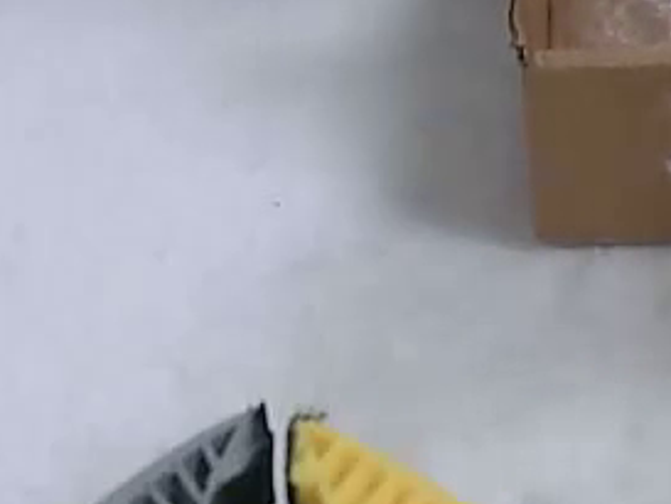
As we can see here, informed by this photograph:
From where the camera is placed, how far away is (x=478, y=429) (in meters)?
0.23

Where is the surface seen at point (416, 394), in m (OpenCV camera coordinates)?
(0.018, 0.031, 0.240)

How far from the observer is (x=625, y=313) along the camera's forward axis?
0.24 meters

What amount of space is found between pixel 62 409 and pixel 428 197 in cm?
10.0

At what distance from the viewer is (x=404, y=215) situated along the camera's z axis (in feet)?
0.89

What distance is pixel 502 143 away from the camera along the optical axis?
279 mm

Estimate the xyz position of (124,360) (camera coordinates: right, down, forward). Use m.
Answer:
(-0.050, 0.026, 0.262)

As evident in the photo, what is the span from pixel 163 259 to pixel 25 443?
0.181ft

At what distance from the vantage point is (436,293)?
0.26 m

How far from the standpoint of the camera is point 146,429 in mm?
249

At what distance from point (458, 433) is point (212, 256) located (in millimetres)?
80

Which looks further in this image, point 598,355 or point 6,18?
point 6,18

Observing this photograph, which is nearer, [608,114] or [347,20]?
[608,114]

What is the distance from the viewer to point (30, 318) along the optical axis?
0.28m

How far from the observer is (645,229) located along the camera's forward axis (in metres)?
0.25

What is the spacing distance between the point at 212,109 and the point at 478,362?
0.11 meters

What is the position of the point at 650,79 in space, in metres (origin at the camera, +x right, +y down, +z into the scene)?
(0.060, -0.033, 0.209)

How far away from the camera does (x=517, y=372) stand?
238mm

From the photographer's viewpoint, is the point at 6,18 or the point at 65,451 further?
the point at 6,18

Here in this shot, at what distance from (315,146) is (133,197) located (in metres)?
0.05

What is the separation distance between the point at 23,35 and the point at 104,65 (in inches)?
1.39
